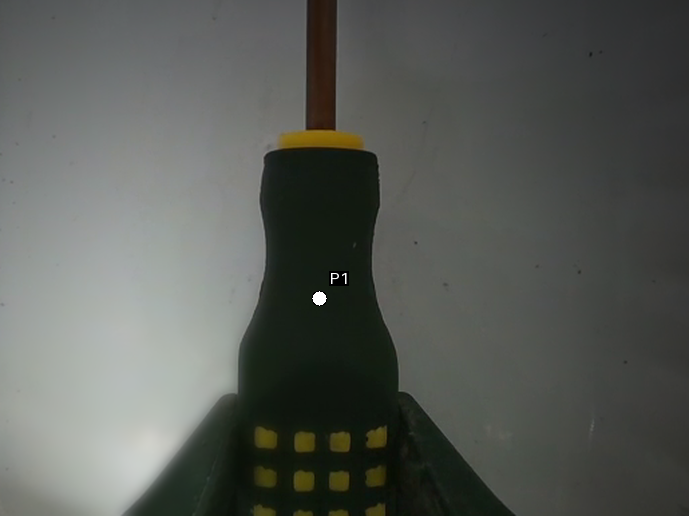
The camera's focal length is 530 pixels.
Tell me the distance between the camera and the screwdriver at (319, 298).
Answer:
I'd estimate 7.4 cm.
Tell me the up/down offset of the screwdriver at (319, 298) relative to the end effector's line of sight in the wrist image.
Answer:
Jog 3.2 cm up.
